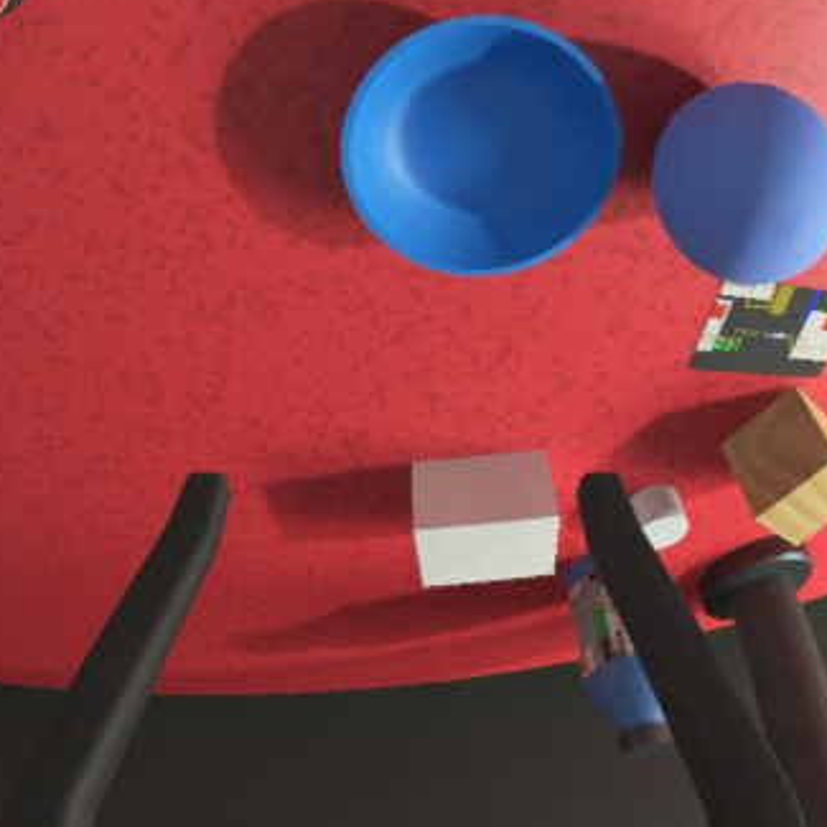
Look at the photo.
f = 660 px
From the jaws, how far left or right is the block at column 484, row 517 in centimeters? -> right 4.1
tool tip to the card at column 772, row 329, distance please
(Unit: centimeters) Just the number. -> 23.4
On which side, left or right, of the fingers is the cylinder at column 660, row 515? -> right
Where is the ball at column 749, row 184 left-right relative to the gripper fingers, and how far in centimeters? -> right 10.3
How big is the gap between the gripper tips and the block at column 795, row 466 in centimeters? Just the number. -> 24.6
I'm aiming for the bowl at column 482, row 146: left or right from here? -> right
How far left or right should I steer the arm to line up with the bottle at column 614, row 667 in centimeters? -> right 12.4
how far sideways is point column 370, row 525 from the tool tip
(Unit: centimeters) -> left 1.6
